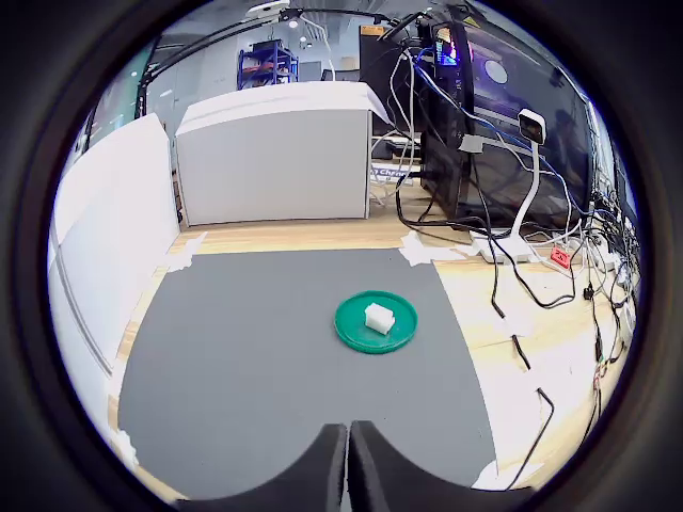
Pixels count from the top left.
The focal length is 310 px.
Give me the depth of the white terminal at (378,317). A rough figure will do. 30 cm.
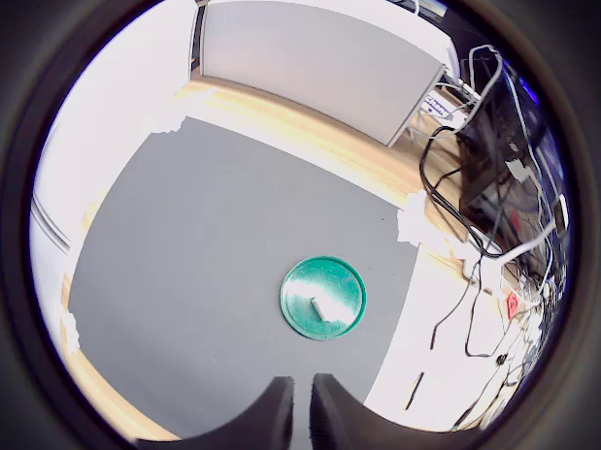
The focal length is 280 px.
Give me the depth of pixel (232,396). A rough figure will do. 21 cm.
